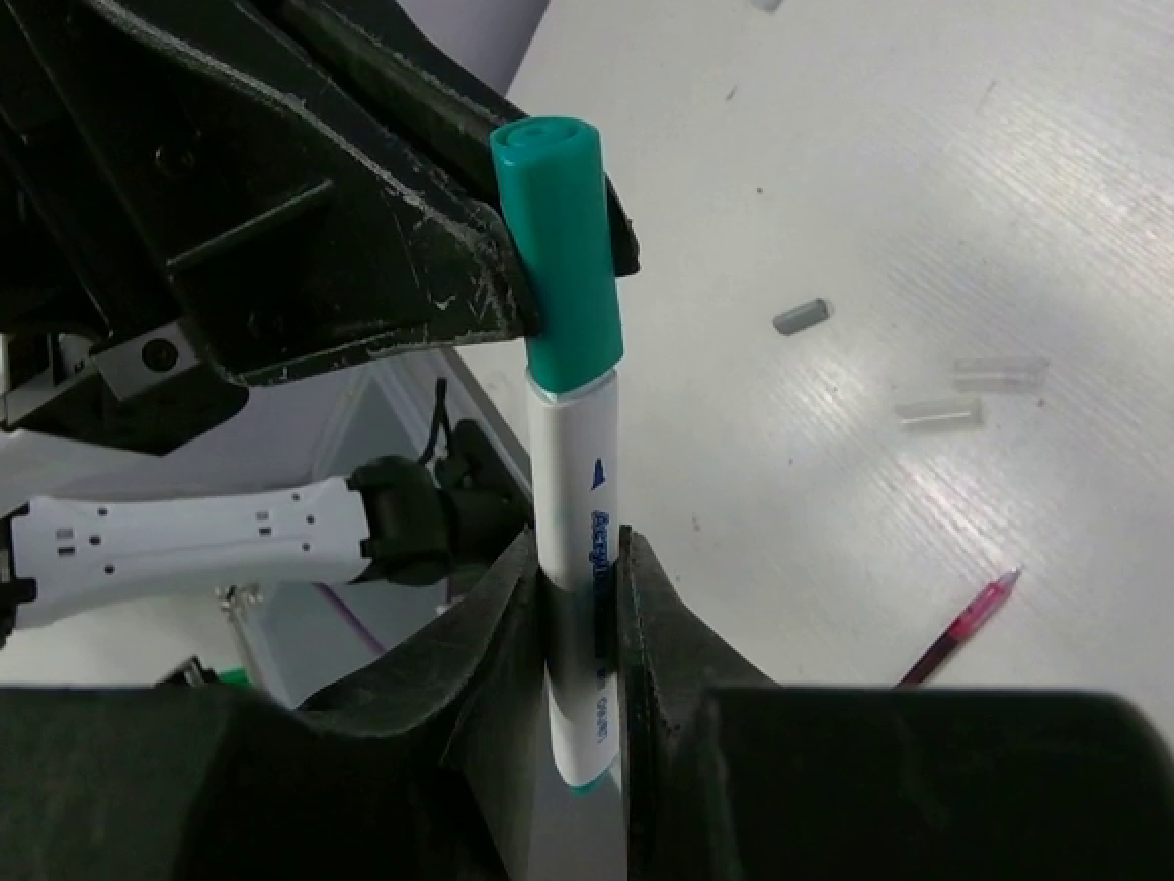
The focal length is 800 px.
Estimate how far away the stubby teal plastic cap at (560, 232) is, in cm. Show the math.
Physical size ≈ 3.1 cm
Opposite edges: (541, 119), (586, 382)
Size in the image = √((586 − 541)² + (382 − 119)²) = 267 px
Depth = focal length × physical size ÷ size in the image = 800 × 3.1 ÷ 267 = 9.3 cm
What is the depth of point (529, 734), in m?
0.108
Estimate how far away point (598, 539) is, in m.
0.117
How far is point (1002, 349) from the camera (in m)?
0.398
